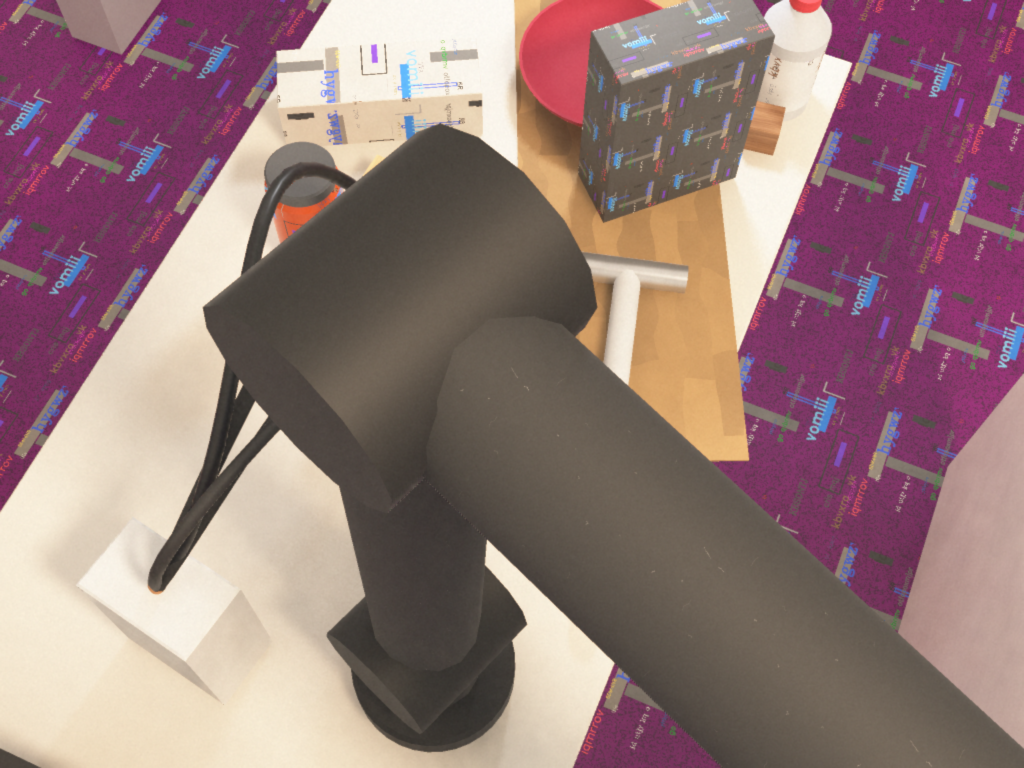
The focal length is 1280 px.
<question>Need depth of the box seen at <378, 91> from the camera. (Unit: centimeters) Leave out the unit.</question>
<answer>124</answer>
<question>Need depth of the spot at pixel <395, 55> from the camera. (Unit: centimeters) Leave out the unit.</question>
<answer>126</answer>
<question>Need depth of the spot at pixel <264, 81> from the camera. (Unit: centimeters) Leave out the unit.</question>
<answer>233</answer>
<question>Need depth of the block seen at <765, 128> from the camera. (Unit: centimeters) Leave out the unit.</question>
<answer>126</answer>
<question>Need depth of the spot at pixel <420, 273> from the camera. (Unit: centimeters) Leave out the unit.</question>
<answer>44</answer>
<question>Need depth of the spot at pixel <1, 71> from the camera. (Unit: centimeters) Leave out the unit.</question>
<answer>234</answer>
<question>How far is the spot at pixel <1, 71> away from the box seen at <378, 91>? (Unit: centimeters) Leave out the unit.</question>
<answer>139</answer>
